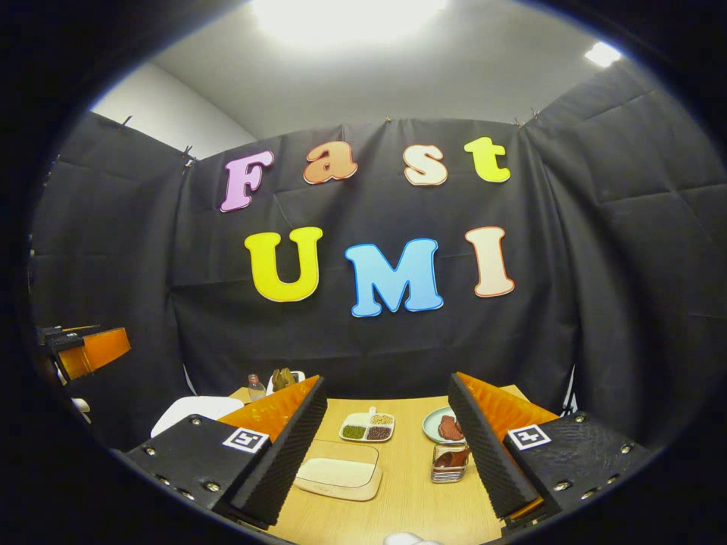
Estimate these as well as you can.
In this image, the depth of the divided dish at 366,428 is roughly 0.57 m.
The distance of the divided dish at 366,428 from point 388,263 is about 0.64 m.
The vector from the brown wooden spoon at 453,456 to point 301,288 has a length of 0.78 m.
As the crow flies, point 566,275 to point 340,229 is 0.93 m.
From where the picture was taken, the brown wooden spoon at 453,456 is about 0.33 m away.
From where the picture was taken, point 301,288 is about 0.89 m away.
